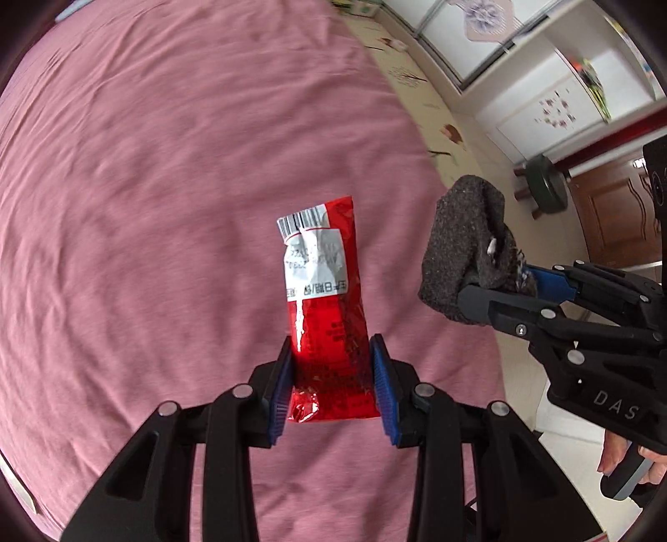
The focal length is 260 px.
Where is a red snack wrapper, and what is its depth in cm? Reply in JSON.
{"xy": [327, 322], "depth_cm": 9.8}
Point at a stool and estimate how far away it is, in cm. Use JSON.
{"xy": [542, 181], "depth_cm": 88.2}
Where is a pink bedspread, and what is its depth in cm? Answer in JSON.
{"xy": [161, 132], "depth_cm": 15.3}
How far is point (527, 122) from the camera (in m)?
0.841
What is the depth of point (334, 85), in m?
0.210
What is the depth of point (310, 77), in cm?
20.3
